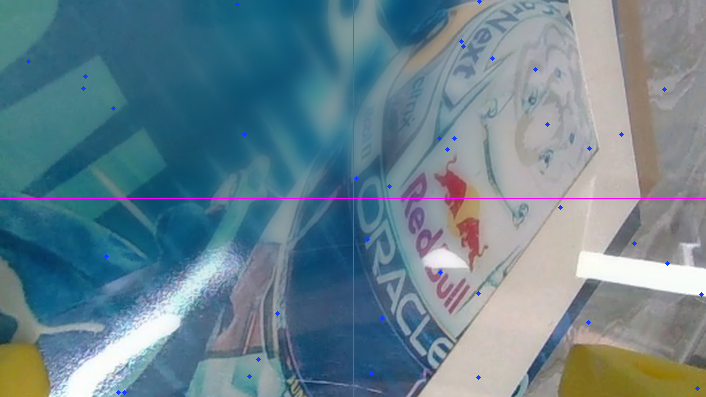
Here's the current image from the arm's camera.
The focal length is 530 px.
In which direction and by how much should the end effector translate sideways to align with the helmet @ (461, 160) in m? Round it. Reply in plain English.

The side offset from the fingertips to the helmet @ (461, 160) works out to 0.05 m right.

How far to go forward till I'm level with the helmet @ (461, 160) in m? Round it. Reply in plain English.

Along the tool axis, the helmet @ (461, 160) sits beyond the tool tip by 0.08 m.

